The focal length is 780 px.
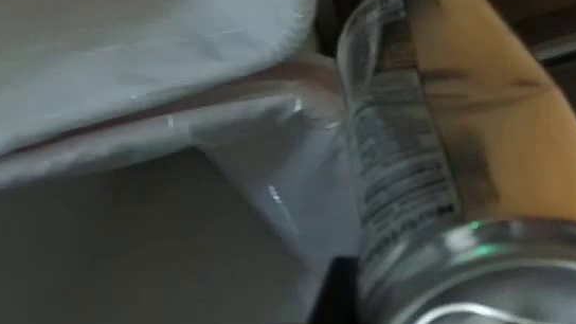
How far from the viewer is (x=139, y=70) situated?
0.49m

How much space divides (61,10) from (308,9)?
21.5 centimetres

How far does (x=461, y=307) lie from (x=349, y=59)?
3.96 inches

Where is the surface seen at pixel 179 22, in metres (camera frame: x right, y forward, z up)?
(-0.071, 0.526, 0.091)

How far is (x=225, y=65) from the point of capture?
47.8 cm

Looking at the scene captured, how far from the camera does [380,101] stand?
183 mm

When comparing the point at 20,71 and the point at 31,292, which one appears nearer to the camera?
the point at 20,71

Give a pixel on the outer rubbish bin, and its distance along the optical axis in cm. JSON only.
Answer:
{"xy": [4, 32], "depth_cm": 58.9}

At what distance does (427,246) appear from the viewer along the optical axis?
5.27 inches

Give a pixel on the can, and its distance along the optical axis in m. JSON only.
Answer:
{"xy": [502, 107], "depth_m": 0.166}

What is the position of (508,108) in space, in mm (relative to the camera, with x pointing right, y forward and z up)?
(47, 165, 11)

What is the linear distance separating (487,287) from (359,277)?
0.080ft

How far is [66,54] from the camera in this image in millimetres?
533

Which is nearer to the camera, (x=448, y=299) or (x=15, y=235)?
(x=448, y=299)

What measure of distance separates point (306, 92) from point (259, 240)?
0.699 ft

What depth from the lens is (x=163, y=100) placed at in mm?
485

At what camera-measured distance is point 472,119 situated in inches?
6.40

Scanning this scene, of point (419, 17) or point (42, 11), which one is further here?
point (42, 11)

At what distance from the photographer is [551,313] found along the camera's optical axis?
0.438ft
